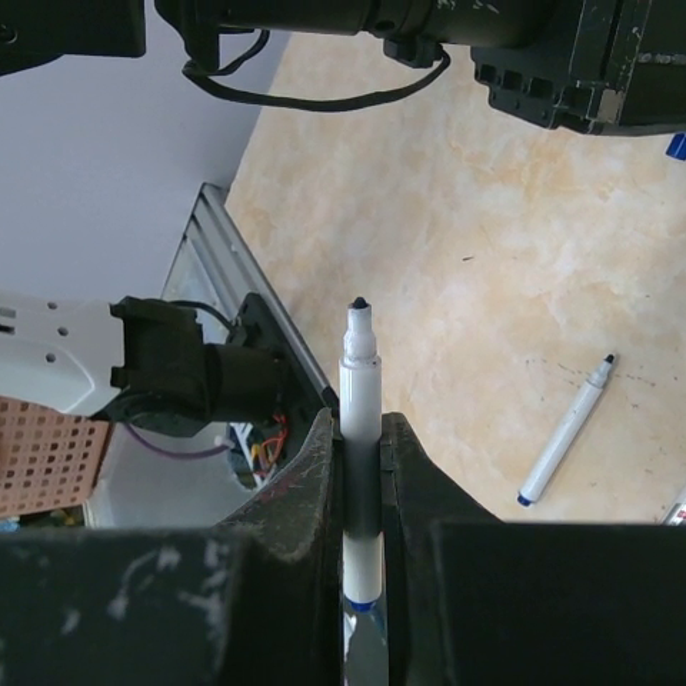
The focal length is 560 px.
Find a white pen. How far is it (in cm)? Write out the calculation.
Pixel: (562, 439)
Endpoints: (522, 505), (612, 356)
Size in pixels = sqrt((612 - 522)^2 + (505 - 356)^2) = 174 px
Physical size: about 8.6 cm
Depth = focal length * physical size / size in pixels = 560 * 8.6 / 174 = 27.7 cm
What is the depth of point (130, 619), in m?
0.03
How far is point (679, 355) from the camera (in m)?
0.24
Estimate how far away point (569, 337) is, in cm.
27.7
